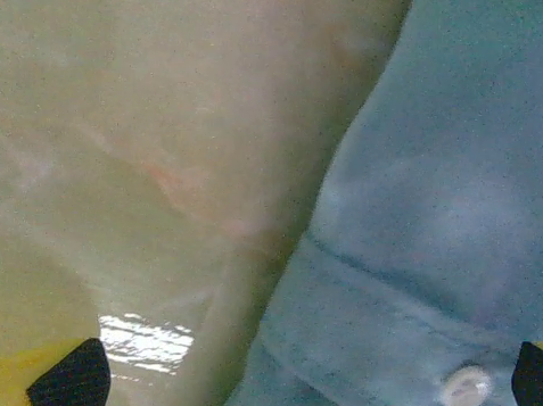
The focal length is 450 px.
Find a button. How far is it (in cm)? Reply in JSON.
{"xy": [468, 388], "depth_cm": 11.0}
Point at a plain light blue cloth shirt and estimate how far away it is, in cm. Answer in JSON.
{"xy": [493, 201], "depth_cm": 11.1}
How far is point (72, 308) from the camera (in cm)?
9.5
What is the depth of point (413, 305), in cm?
10.5
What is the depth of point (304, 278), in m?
0.108
